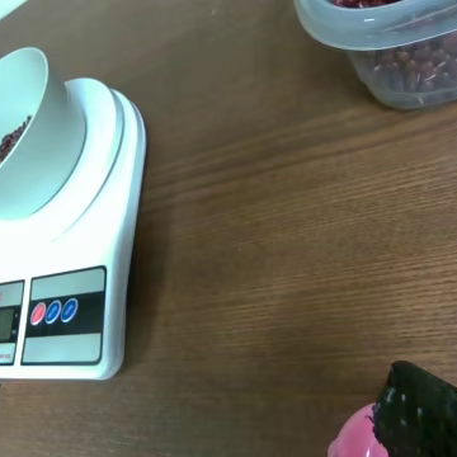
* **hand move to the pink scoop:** Right by 5.9 centimeters, down by 5.1 centimeters and forward by 2.8 centimeters
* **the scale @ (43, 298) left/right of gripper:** Left
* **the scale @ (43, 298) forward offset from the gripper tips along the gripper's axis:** 14.7 centimeters
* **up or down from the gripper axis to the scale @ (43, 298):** Down
